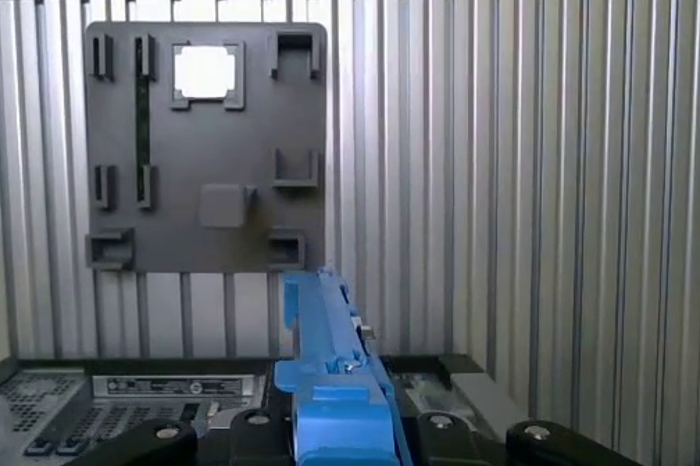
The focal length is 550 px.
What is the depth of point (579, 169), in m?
0.49
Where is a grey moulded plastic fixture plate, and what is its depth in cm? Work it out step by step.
Position in the image: (207, 113)
Edges: (205, 24), (205, 271)
Span in pixels = 271 - 24 = 247 px
Real span ~ 21.2 cm
Distance from the camera = focal length * real span / span in pixels = 550 * 21.2 / 247 = 47.2 cm
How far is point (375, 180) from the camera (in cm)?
48.4
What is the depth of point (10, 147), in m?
0.48
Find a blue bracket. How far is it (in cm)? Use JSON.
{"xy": [349, 441], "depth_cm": 10.4}
